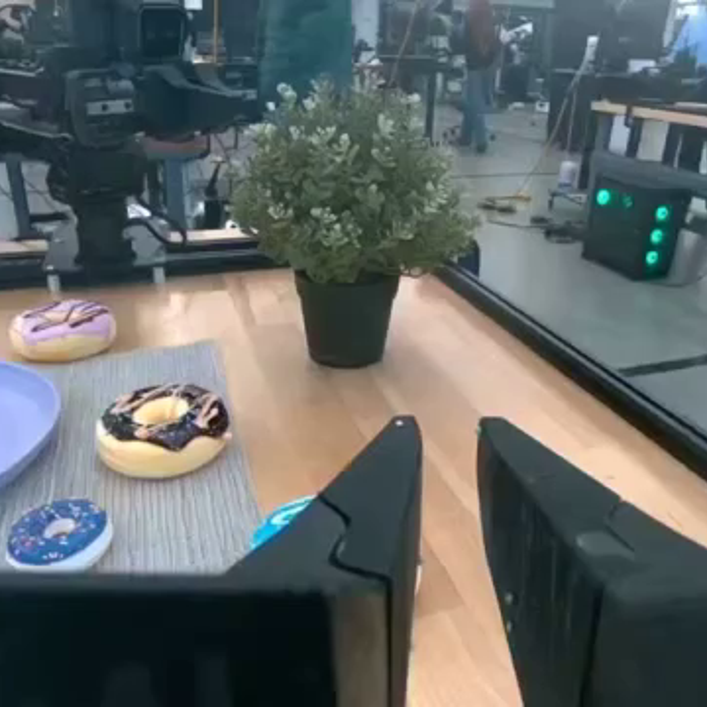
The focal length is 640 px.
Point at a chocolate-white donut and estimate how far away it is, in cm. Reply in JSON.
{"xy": [163, 427], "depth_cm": 38.9}
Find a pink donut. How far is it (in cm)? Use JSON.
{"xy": [61, 326], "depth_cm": 52.4}
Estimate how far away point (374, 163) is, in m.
0.438
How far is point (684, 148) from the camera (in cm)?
351.0
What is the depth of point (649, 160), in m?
3.629
